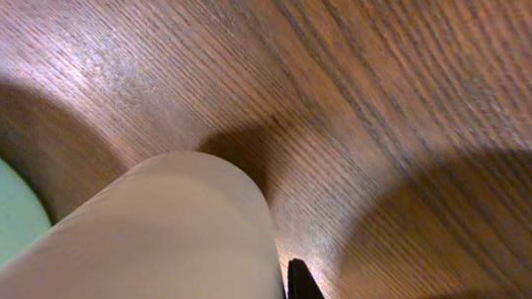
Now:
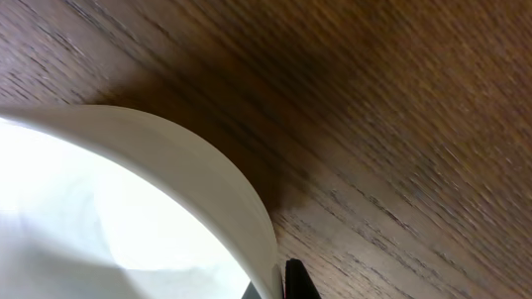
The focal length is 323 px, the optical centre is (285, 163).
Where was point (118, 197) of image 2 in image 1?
out of view
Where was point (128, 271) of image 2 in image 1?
out of view
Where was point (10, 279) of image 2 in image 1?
out of view
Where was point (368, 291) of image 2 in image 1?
out of view
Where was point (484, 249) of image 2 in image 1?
out of view
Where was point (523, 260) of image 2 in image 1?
out of view
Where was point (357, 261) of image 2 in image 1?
out of view
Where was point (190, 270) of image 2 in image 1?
out of view
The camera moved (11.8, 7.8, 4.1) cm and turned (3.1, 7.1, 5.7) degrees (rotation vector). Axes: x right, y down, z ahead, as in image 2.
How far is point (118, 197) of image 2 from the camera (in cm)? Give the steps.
Same point in image 1: out of view, so can't triangulate
Depth by eye ≈ 10.3 cm
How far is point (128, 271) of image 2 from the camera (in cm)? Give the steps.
Same point in image 1: out of view, so can't triangulate
Depth by eye ≈ 11.7 cm
